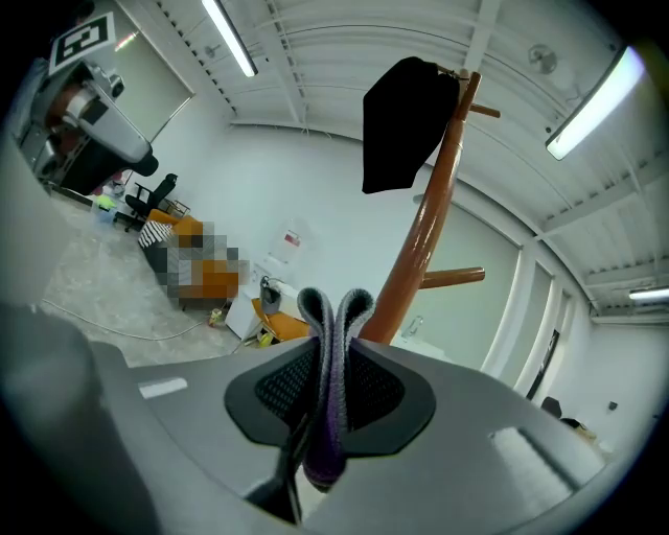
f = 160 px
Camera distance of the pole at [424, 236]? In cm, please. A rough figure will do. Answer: about 15cm
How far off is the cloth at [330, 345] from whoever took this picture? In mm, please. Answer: about 88mm
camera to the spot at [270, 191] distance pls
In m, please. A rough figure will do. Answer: about 1.85m
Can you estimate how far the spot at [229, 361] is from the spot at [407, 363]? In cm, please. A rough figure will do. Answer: about 9cm
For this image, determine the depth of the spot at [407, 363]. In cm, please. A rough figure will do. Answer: about 7cm
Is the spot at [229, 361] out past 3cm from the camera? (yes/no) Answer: yes
